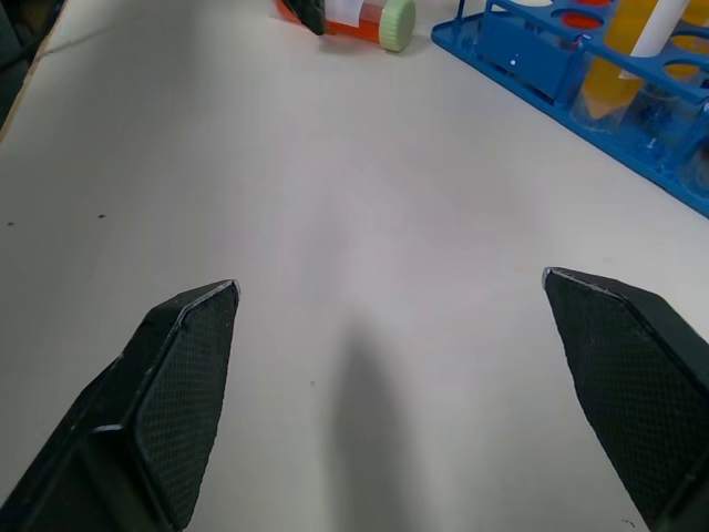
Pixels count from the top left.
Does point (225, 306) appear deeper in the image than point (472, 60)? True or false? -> false
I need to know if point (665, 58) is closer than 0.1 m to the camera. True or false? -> false
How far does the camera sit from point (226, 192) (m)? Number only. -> 0.196
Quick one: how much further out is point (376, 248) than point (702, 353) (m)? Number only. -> 0.115
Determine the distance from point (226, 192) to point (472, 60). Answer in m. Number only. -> 0.188
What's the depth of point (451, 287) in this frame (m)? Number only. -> 0.165
